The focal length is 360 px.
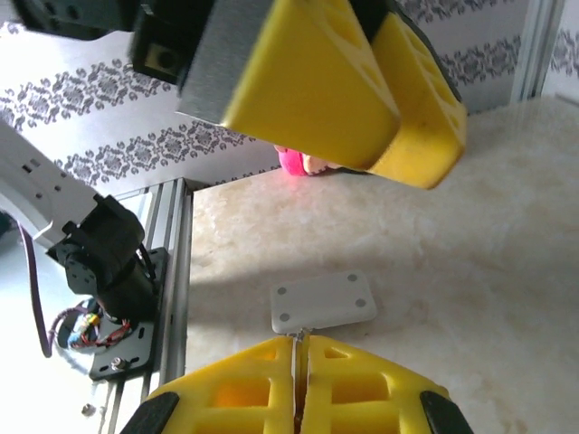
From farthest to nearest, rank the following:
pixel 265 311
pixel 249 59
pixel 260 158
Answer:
pixel 260 158 → pixel 265 311 → pixel 249 59

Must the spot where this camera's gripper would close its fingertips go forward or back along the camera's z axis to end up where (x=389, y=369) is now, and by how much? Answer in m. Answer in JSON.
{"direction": "back", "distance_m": 0.021}

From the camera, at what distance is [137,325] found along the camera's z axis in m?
0.423

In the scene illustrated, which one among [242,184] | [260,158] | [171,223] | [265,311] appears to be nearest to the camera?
[265,311]

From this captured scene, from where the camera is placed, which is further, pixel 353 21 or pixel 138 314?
pixel 138 314

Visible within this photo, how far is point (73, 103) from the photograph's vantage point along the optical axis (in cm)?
59.5

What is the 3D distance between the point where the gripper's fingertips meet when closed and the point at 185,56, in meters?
0.111

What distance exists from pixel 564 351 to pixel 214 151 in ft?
1.975

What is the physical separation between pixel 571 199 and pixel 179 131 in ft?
2.033

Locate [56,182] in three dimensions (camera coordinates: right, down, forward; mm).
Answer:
(-229, -38, 346)

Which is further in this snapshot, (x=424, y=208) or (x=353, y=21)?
(x=424, y=208)

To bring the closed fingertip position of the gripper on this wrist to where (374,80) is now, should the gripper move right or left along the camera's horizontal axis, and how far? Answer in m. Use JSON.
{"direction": "right", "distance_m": 0.018}

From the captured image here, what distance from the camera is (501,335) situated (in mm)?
336

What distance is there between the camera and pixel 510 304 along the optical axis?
359mm

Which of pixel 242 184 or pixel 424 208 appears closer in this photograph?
pixel 424 208

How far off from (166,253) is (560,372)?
48.5 centimetres

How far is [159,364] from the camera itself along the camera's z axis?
0.387 m

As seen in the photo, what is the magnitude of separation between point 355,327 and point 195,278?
0.740 feet

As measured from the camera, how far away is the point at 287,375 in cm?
7.0

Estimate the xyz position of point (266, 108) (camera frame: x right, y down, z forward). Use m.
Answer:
(-0.005, -0.026, 0.083)

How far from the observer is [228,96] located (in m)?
0.087

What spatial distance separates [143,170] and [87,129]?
117 mm

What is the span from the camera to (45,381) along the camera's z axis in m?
0.402

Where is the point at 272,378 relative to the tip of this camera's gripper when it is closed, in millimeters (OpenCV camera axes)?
(-4, -5, -24)

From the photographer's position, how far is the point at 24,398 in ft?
1.281

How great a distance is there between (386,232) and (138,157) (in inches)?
18.93

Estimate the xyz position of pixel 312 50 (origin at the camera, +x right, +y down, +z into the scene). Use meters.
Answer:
(0.005, -0.036, 0.075)
